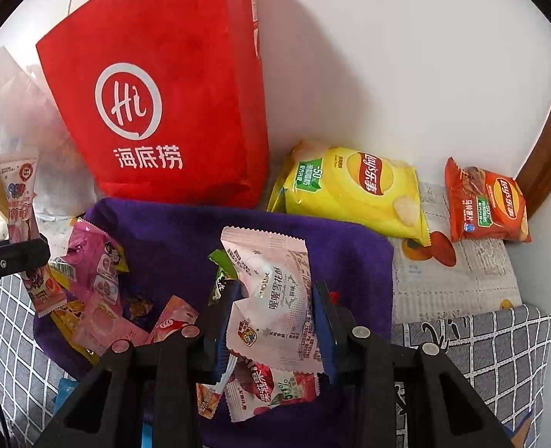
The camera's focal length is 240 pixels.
distance camera the white wall seen at (406, 61)
No need to be exact.
The white wall seen at (406, 61) sits about 7 inches away.

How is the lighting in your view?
Bright, with a soft shadow on the wall

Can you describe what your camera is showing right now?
A black gripper holds a pinkish-white snack packet above a purple bin of assorted packaged snacks, with a red bag, a yellow packet and a small red packet beside it against a white wall.

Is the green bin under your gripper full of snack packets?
The bin is purple, not green, and it has several snack packets in it.

